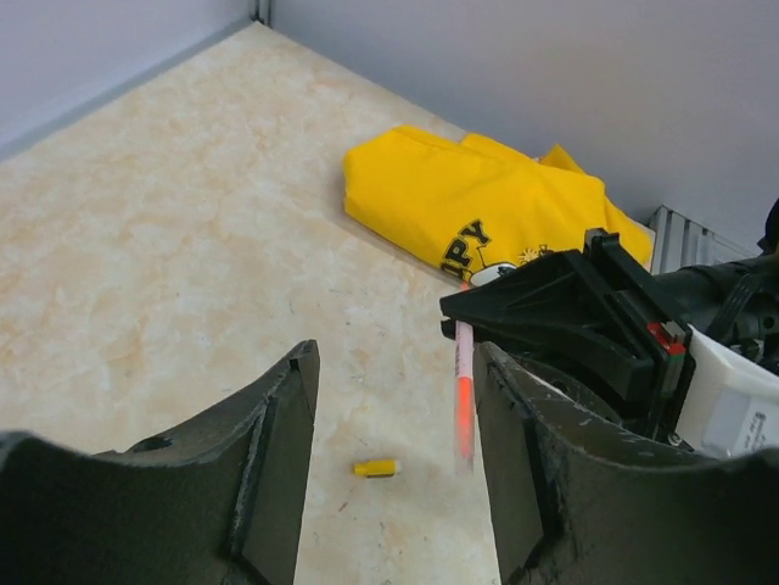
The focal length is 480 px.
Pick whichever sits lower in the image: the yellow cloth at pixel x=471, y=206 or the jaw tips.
the jaw tips
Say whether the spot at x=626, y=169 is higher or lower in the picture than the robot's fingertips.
higher
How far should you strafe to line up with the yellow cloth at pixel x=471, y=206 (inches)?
right 3.3 in
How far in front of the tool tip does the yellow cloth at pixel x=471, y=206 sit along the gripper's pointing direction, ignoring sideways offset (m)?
0.350 m
